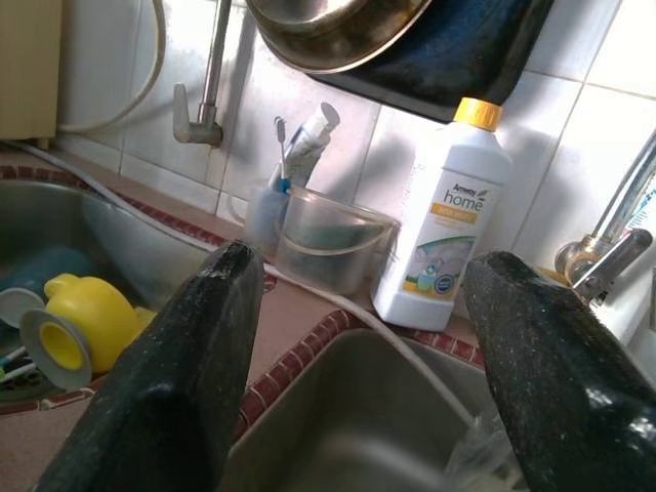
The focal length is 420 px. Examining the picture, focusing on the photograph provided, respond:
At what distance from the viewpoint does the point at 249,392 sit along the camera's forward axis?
0.860 ft

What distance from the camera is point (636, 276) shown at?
351mm

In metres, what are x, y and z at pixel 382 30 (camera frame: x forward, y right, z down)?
(0.396, 0.053, -0.200)

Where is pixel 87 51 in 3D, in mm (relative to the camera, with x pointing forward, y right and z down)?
(629, -368, -284)

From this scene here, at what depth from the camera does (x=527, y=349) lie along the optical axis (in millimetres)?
72

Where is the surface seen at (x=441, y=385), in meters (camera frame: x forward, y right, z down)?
(0.397, 0.109, 0.143)

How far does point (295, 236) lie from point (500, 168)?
20.3cm

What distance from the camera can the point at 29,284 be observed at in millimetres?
480

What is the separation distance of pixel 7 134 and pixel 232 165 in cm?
32.6

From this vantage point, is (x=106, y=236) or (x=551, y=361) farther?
(x=106, y=236)

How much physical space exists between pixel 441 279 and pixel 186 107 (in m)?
0.360

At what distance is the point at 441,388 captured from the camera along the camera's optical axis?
39.7cm

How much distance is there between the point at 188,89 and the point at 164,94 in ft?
0.141

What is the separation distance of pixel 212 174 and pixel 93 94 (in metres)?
0.246

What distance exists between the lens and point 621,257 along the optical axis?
33.9 cm

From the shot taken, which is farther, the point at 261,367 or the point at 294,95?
the point at 294,95

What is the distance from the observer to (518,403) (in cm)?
7.5

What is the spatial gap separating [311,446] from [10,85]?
0.614 m

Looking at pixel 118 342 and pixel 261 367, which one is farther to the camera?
pixel 118 342

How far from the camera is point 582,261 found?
0.384 meters

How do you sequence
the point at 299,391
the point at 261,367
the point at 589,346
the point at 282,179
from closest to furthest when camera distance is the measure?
the point at 589,346, the point at 261,367, the point at 299,391, the point at 282,179

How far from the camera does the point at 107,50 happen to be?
0.616 metres

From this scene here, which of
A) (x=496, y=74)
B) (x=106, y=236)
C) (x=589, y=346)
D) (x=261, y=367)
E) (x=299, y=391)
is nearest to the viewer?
(x=589, y=346)
